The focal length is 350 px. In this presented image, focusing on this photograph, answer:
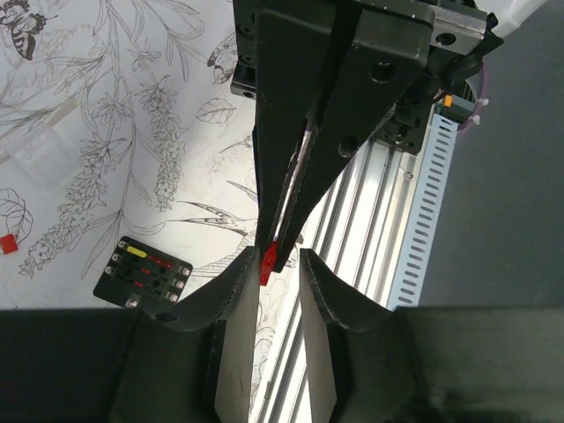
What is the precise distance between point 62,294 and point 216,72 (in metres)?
0.313

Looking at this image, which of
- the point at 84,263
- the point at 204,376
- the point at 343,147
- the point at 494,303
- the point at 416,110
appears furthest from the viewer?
the point at 416,110

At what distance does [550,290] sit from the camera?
0.381m

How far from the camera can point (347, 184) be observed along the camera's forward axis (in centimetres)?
43.9

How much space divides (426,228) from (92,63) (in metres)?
0.461

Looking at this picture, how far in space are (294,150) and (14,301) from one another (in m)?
0.377

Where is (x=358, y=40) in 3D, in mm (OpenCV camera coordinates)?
(21, -48, 96)

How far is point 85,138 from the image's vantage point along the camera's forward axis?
395 millimetres

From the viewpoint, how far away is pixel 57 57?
40.5 centimetres

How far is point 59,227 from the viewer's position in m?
0.374

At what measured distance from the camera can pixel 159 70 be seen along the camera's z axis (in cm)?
42.4

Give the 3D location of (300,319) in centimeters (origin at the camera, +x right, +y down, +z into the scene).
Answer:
(2.1, 12.5, 40.3)

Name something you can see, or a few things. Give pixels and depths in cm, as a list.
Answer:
- tabletop [88, 132]: 39.7 cm
- fuse box [141, 273]: 36.2 cm

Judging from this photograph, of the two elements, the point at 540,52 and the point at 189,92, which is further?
the point at 540,52

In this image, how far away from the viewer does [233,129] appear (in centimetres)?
42.7

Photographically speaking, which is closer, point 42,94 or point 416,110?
point 42,94

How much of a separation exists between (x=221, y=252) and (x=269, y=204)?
261 mm

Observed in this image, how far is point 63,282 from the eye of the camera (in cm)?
36.6
